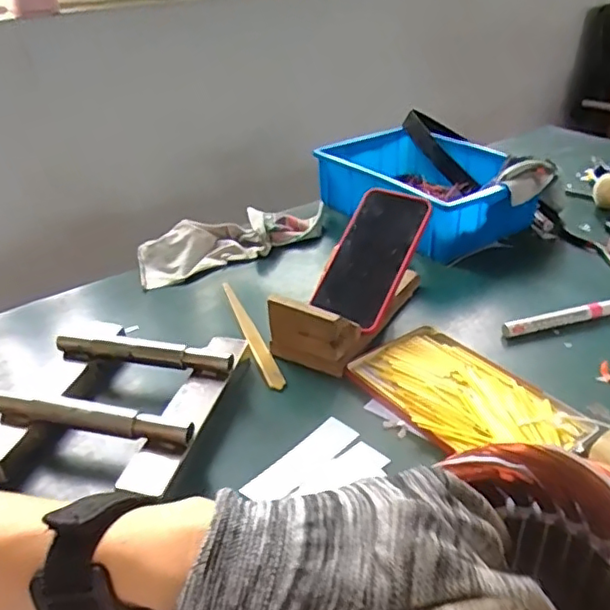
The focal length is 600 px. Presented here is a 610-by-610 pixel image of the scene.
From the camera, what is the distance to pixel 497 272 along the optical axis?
2.458ft

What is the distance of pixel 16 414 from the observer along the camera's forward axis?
496 mm

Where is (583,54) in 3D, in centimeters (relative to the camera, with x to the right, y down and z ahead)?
(79.6, -71.6, 171.5)

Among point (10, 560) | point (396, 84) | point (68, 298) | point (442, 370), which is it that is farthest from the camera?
point (396, 84)

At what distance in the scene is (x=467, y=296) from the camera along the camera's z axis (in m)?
0.71

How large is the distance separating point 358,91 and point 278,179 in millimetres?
287

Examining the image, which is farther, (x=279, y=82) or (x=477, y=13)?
(x=477, y=13)

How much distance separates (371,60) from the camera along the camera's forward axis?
55.72 inches

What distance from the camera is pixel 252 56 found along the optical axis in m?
1.26

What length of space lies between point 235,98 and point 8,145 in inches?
18.37

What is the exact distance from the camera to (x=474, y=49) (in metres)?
1.53

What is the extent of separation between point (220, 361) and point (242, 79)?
2.969ft

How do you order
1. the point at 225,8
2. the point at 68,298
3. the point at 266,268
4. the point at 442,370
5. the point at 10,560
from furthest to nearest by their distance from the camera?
the point at 225,8 → the point at 266,268 → the point at 68,298 → the point at 442,370 → the point at 10,560

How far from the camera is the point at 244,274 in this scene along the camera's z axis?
30.19 inches

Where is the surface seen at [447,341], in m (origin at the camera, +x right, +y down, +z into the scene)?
(0.145, 0.037, 0.609)

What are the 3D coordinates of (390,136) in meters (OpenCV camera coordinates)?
(0.139, -0.274, 0.977)

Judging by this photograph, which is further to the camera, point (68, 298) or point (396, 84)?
point (396, 84)

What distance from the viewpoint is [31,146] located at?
1.21 meters

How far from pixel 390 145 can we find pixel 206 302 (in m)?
0.45

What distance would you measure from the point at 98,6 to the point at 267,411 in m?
0.84

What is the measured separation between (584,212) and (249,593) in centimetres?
82.3

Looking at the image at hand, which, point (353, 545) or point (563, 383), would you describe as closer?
point (353, 545)

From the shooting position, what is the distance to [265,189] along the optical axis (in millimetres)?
1343
